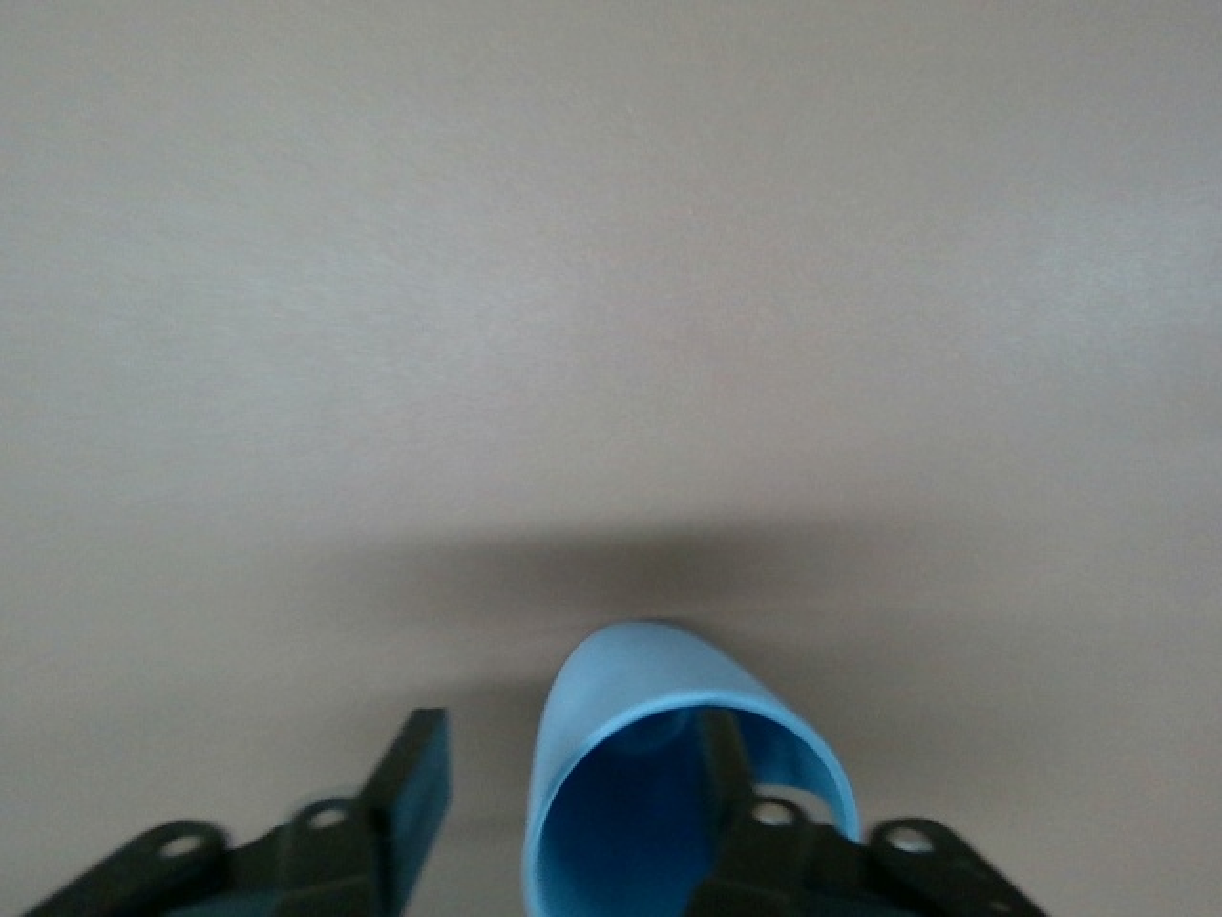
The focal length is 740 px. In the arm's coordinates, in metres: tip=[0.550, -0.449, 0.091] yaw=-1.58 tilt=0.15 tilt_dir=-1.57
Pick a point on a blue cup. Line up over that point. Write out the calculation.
Blue cup: at (646, 864)
Where the gripper would land: (570, 746)
Gap right in the image ≈ 0.021 m
Gap up in the image ≈ -0.048 m
Image right, in the arm's axes = (cos(yaw), sin(yaw)) = (cos(-1.58), sin(-1.58)) = (-0.009, -1.000)
Image up, in the arm's axes = (-sin(yaw), cos(yaw)) = (1.000, -0.009)
Move = gap right × image right + gap up × image up = 0.021 × (-0.009, -1.000) + (-0.048) × (1.000, -0.009) = (-0.048, -0.021) m
Goal = tip + move = (0.550, -0.449) + (-0.048, -0.021) = (0.502, -0.470) m
Distance to move = √((-0.048)² + (-0.021)²) = 0.052 m
Lined up already (within 0.02 m)? 0.052 ≥ 0.02, so no
